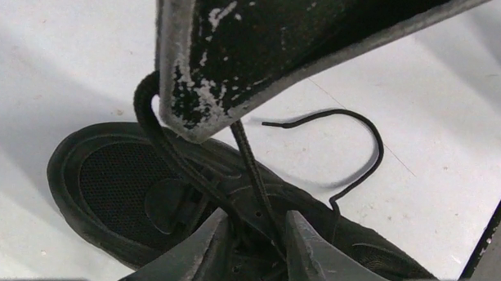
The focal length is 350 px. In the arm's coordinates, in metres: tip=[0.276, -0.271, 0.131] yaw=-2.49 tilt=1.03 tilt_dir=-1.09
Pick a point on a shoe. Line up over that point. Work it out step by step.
Shoe: pixel (117, 183)
Spot straight below the gripper: (214, 218)
Offset right in the picture ~ -0.062 m
Offset up in the picture ~ 0.019 m
Picture right, in the arm's axes = (cos(yaw), sin(yaw)) = (cos(-2.49), sin(-2.49)) = (-0.795, -0.606)
Picture up, in the arm's axes = (-sin(yaw), cos(yaw)) = (0.606, -0.795)
Move = offset right * picture right + offset up * picture up = -0.062 * (-0.795, -0.606) + 0.019 * (0.606, -0.795) = (0.061, 0.022) m
Target = tip + move = (0.276, -0.271) + (0.061, 0.022) = (0.337, -0.249) m
Length of the move = sqrt(0.061**2 + 0.022**2) = 0.065 m
Already lined up (within 0.02 m)? 0.065 >= 0.02, so no
